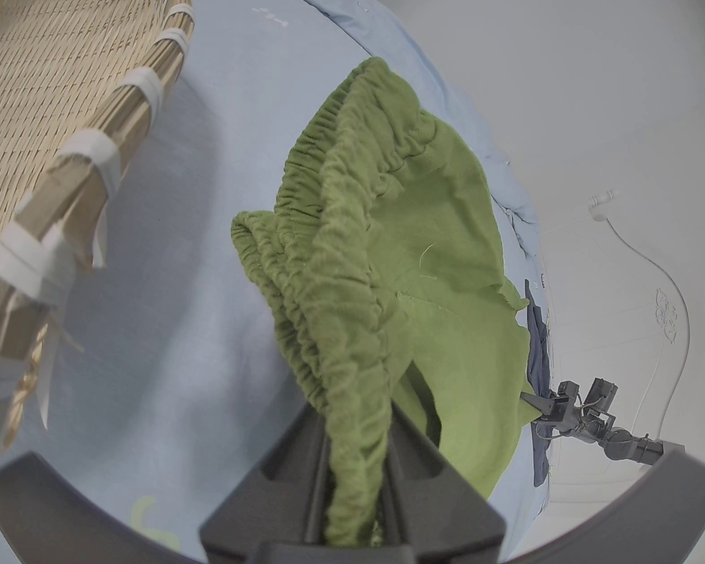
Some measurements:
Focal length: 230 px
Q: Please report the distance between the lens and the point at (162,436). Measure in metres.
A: 0.07m
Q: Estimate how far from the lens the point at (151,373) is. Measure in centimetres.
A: 7cm
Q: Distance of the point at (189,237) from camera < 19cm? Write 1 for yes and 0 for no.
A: 1
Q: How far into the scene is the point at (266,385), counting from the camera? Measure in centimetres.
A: 10cm
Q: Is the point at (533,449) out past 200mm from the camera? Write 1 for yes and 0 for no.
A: 1
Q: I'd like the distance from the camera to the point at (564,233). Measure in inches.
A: 39in
